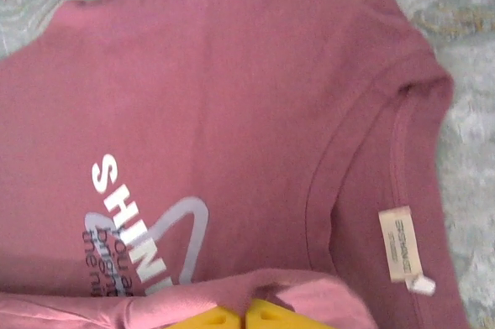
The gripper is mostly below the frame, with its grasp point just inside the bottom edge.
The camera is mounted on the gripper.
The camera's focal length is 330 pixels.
What's the move from fingertips to the maroon cloth at pixel x=222, y=101, per gripper axis in mm? Use signs: + is left and down and forward.
[13, -32, 166]
